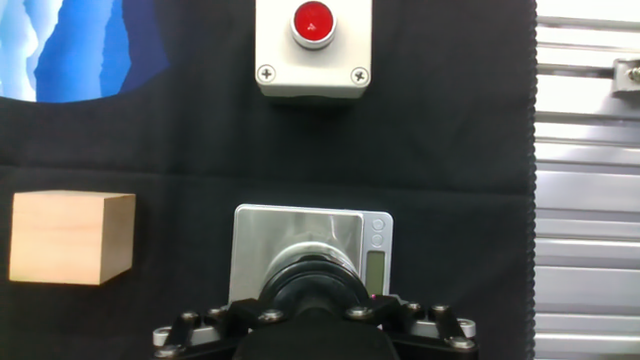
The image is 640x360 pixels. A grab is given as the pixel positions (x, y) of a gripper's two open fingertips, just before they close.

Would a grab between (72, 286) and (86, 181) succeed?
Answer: Yes

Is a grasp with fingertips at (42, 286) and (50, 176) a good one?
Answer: Yes

